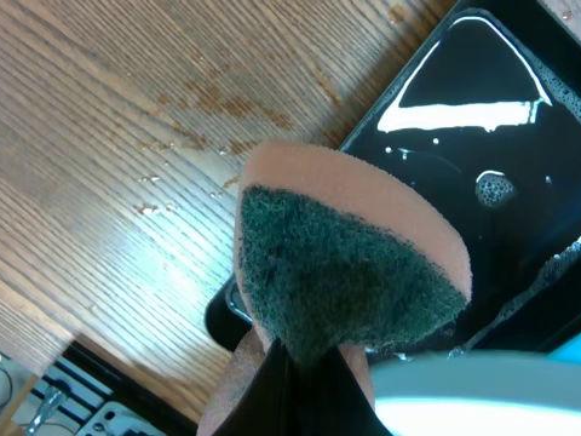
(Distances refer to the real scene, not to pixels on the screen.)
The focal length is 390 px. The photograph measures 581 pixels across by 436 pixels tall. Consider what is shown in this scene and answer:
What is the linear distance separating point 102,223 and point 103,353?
0.12m

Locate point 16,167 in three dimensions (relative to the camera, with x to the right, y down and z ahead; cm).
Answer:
(-19.4, -3.6, 28.3)

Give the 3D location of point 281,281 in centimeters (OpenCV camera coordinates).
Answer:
(-0.2, 1.5, 9.1)

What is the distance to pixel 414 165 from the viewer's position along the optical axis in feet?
0.82

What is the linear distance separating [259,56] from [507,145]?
16.5 centimetres

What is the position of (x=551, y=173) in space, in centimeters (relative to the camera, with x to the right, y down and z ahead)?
(16.7, -2.8, 24.5)

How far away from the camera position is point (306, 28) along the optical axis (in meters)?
0.23

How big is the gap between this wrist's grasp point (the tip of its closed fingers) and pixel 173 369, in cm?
27.7

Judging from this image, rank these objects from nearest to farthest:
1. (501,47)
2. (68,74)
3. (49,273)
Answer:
1. (501,47)
2. (68,74)
3. (49,273)

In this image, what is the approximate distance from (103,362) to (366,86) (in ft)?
1.00

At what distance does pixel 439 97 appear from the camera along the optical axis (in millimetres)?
237

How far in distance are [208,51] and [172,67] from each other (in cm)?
2.6

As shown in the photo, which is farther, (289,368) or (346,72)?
(346,72)

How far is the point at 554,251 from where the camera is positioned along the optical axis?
263 mm

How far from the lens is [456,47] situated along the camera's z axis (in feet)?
0.74

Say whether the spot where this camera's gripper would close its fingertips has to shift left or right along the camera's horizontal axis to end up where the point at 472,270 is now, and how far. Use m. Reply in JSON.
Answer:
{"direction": "right", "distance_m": 0.126}

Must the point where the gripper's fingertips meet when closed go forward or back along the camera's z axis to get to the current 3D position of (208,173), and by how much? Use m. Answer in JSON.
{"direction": "forward", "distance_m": 0.177}

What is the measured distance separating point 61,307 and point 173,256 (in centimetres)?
11.1

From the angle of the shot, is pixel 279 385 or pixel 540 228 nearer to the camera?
pixel 279 385

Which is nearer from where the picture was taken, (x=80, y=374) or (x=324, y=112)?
(x=324, y=112)

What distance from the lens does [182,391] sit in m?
0.34

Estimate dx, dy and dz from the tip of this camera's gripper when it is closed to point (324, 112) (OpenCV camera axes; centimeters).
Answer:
(2.0, -10.1, 15.5)

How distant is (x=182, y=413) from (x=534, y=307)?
0.998 feet

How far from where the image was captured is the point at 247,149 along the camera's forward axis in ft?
0.86

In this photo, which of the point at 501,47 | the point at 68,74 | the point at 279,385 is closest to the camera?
the point at 279,385

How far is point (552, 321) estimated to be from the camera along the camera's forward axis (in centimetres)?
28.0

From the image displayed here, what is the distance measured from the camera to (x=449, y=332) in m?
0.29
